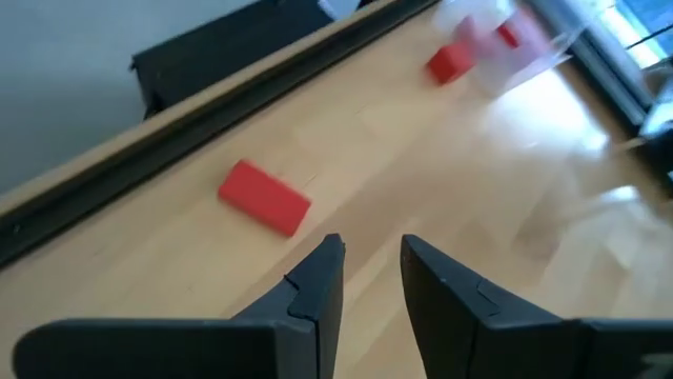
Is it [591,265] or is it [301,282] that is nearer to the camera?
[301,282]

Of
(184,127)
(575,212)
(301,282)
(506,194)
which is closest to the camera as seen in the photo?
(301,282)

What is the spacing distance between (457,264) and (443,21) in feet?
1.209

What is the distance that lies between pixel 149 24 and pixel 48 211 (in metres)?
1.191

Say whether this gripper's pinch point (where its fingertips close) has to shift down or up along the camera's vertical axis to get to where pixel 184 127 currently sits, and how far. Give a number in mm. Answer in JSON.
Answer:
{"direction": "up", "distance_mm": 64}

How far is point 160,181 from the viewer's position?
0.229 m

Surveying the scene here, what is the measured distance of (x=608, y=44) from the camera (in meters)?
0.514

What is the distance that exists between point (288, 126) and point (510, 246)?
0.806 feet

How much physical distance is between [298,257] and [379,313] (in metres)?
0.078

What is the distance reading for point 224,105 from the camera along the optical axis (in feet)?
0.817

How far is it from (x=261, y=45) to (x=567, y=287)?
663mm

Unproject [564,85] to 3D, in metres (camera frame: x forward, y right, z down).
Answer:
(0.465, 0.309, -0.149)

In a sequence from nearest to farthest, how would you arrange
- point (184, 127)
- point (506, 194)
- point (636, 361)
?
point (636, 361) < point (184, 127) < point (506, 194)

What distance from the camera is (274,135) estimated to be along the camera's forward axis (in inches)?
10.71

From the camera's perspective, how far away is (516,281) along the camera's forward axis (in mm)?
328

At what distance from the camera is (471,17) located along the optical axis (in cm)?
35.1

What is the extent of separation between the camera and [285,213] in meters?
0.245

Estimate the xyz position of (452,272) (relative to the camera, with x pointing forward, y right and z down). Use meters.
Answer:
(0.078, 0.026, 0.018)

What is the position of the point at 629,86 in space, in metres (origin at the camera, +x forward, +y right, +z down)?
(0.500, 0.430, -0.159)

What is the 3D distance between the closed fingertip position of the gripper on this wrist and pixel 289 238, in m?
0.152

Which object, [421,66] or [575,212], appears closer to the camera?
[421,66]

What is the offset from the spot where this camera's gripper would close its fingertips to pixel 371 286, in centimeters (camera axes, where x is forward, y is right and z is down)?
(15.9, 1.5, 5.4)

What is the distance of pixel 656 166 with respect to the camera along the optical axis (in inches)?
18.70

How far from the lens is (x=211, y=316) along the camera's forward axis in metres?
0.219

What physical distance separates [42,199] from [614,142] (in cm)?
62.6

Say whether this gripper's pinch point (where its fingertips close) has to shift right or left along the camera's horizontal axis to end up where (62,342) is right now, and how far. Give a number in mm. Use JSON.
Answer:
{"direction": "left", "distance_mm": 39}
